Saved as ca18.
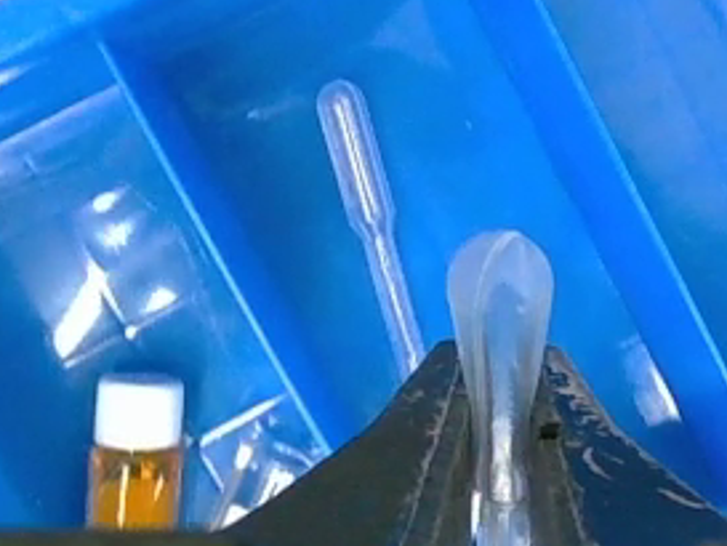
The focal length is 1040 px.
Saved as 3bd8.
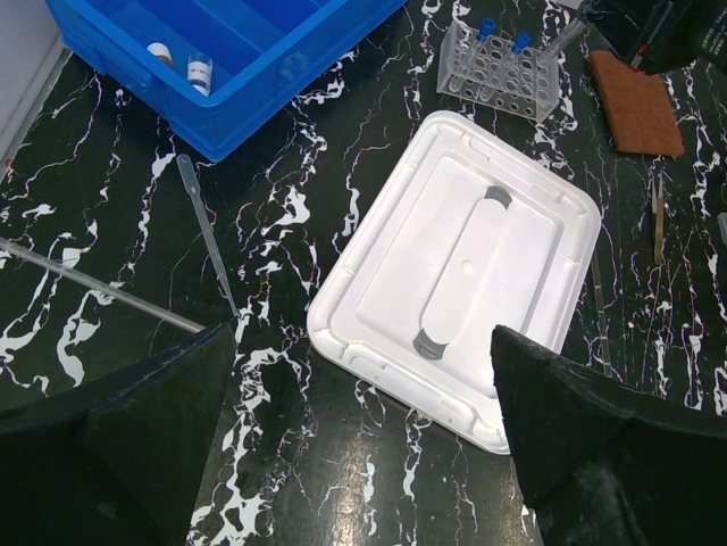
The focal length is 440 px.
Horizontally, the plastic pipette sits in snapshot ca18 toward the right.
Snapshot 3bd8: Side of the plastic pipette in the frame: left.
